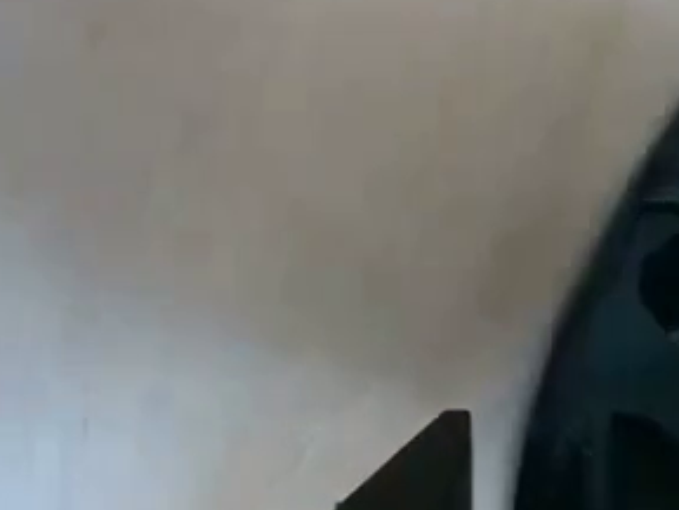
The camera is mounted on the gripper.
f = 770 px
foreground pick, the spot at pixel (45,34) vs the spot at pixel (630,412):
The spot at pixel (45,34).
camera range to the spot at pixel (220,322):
9.4 cm.
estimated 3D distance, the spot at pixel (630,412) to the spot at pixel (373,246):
4.2 cm.
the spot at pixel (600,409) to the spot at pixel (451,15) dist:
5.5 cm.
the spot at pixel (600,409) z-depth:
10.1 cm.
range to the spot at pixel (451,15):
8.4 cm.
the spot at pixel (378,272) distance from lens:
9.4 cm.
